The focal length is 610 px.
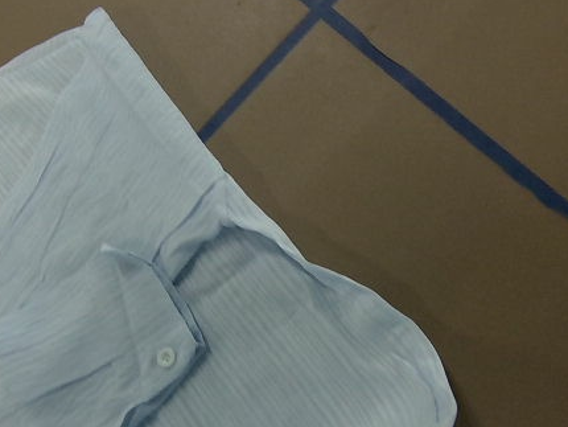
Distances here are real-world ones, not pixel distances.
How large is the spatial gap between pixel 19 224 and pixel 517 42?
1.191ft

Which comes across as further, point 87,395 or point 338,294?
point 87,395

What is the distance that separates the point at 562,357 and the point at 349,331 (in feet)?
0.37

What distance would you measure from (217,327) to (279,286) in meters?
0.05

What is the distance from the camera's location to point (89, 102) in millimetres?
450

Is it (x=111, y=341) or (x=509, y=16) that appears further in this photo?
(x=111, y=341)

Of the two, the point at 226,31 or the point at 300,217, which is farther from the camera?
the point at 226,31

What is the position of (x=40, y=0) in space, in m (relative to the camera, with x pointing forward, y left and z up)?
(0.493, 0.201, 0.176)

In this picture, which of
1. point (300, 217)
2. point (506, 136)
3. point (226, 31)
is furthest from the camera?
point (226, 31)

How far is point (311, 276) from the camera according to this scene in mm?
376

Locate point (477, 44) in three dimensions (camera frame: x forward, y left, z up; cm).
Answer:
(37.8, -11.7, 10.2)

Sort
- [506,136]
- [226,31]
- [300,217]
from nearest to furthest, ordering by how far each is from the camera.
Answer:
[506,136], [300,217], [226,31]

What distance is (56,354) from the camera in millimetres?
416

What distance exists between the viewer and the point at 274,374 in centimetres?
37.2

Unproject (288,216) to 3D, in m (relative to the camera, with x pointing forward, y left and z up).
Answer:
(0.391, -0.003, -0.002)

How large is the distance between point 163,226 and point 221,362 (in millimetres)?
99

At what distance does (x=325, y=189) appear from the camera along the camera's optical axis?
38.8 centimetres

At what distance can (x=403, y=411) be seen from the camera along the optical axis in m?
0.35

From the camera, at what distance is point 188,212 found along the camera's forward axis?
405 millimetres

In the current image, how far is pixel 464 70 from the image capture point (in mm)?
377

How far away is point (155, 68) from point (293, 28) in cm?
10.7

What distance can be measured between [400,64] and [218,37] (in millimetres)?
132

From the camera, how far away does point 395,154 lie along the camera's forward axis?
1.244ft
